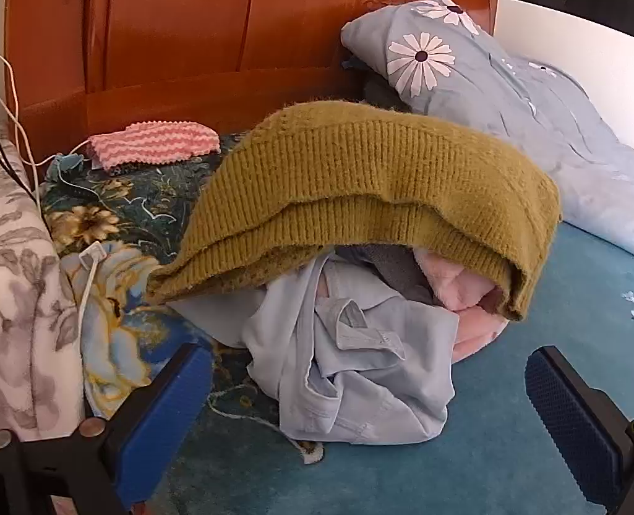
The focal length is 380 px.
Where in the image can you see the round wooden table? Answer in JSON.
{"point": null}
Where in the image do you see the olive knit sweater, and how far from the camera (in millimetres)? Answer in JSON.
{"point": [359, 183], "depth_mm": 241}
how far between the point at <211, 318> and the point at <402, 81>
(Unit: millimetres) Roughly is fine. Answer in JSON.
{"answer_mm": 586}
What's the depth to the teal bedspread @ <421, 509> (millimetres)? Roughly is fine. Answer in JSON.
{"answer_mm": 196}
is there a pink fleece garment here
Answer in JSON.
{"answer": true}
